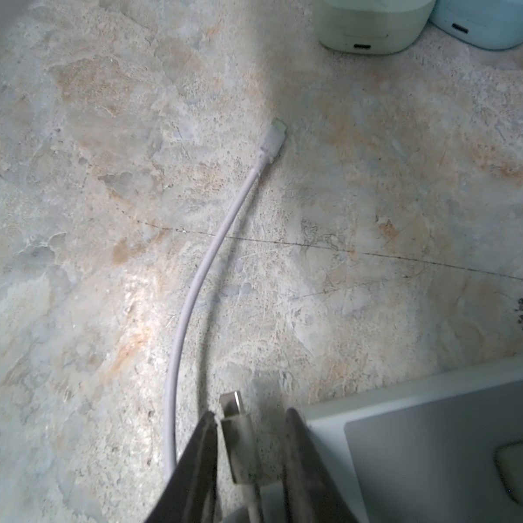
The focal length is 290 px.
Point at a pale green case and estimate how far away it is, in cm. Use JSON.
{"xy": [373, 27], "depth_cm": 14.5}
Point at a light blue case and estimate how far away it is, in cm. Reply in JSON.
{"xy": [495, 22], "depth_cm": 14.0}
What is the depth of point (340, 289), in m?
0.126
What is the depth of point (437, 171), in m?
0.137
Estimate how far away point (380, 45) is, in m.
0.153
